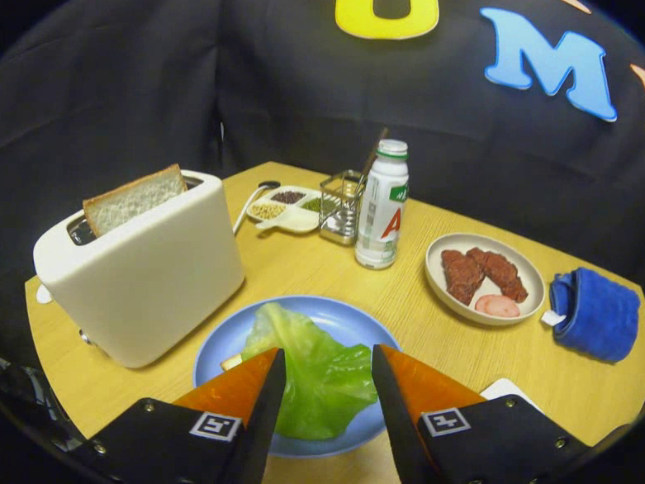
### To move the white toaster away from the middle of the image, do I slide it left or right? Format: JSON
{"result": "left"}

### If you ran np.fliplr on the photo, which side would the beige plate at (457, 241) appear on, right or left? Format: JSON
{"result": "left"}

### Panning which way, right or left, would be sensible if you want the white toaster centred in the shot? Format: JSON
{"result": "left"}

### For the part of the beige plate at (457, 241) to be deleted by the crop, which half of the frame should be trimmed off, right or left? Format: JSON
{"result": "right"}

